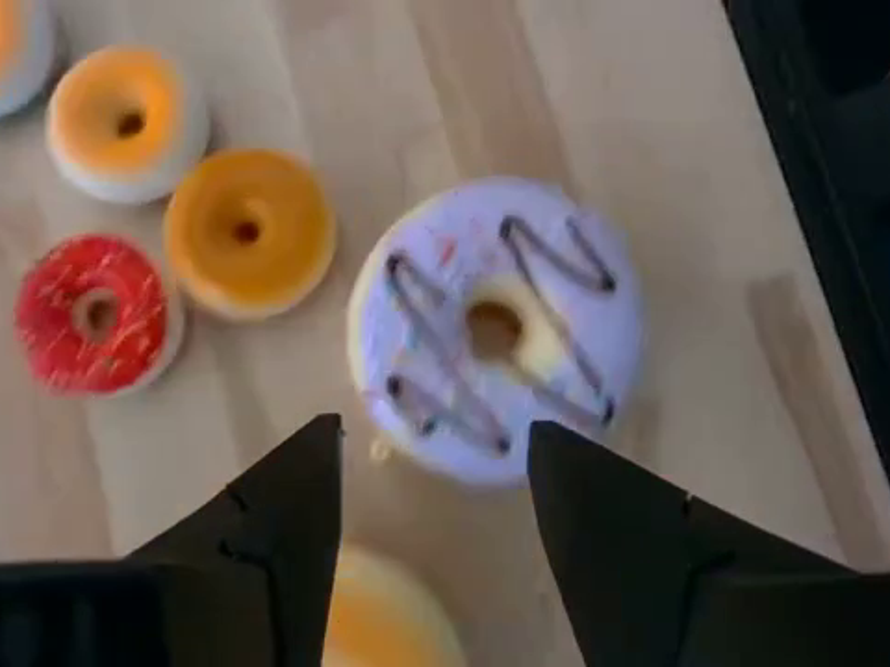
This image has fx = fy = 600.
The orange donut at (375, 612) stays still: does the gripper need to go right to line up with it? Answer: no
Does the orange donut at (375, 612) need to move down or up in the image so that it reaches the red donut at (91, 314)? Answer: up
To reach the orange donut at (375, 612), which way would the red donut at (91, 314) need to slide across the image, right or left? Answer: right
